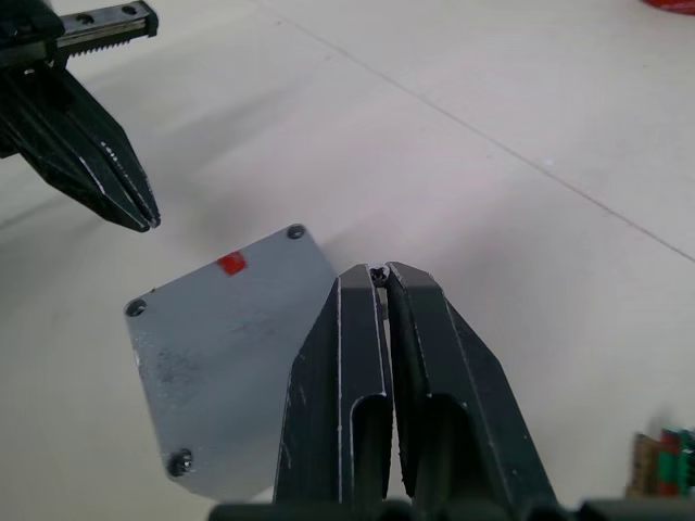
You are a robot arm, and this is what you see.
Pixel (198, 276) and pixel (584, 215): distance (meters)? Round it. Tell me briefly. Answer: Taking depth into account, pixel (198, 276) and pixel (584, 215) are 0.21 m apart.
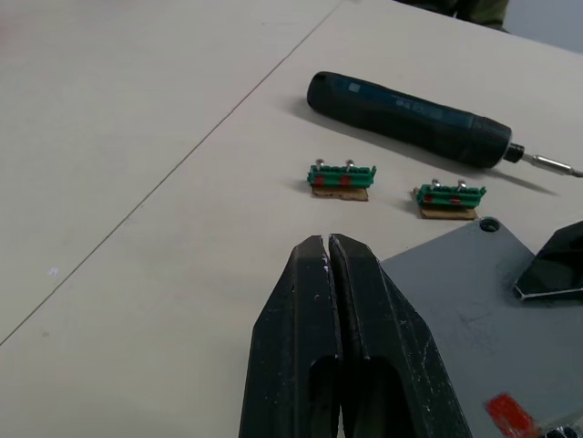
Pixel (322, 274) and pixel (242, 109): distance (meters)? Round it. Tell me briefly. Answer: Taking depth into account, pixel (322, 274) and pixel (242, 109) are 0.28 m apart.
